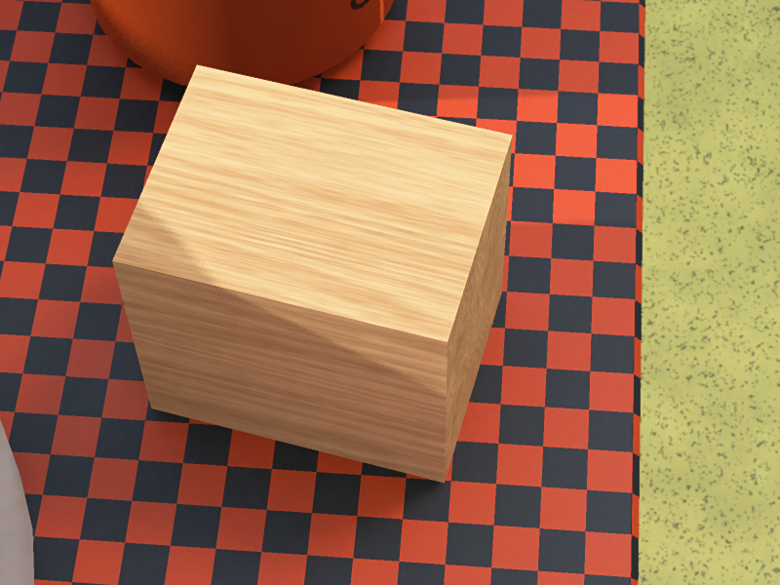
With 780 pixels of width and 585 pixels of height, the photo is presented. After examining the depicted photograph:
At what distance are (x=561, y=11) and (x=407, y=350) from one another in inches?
6.07

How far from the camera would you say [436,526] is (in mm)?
423

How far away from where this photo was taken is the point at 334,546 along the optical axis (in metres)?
0.421

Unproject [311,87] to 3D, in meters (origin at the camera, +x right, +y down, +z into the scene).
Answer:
(-0.021, -0.054, 0.489)

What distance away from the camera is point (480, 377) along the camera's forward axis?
44.3cm

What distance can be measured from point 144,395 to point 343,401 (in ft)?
0.192

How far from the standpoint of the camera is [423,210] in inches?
15.36

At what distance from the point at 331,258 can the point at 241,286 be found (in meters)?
0.019

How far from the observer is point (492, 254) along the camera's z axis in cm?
41.7

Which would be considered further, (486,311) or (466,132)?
(486,311)

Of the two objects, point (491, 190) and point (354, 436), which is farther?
point (354, 436)

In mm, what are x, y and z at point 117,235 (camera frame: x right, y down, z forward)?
(-68, -14, 466)

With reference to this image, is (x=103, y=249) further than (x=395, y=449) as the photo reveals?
Yes

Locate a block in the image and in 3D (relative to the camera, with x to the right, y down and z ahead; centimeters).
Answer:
[317,269], at (-1.5, -0.5, 38.3)

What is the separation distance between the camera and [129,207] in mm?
470

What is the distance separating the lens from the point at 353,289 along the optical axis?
38.0 centimetres

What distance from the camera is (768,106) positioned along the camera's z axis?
5.006 ft

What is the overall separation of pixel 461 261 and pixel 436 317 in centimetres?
1.4
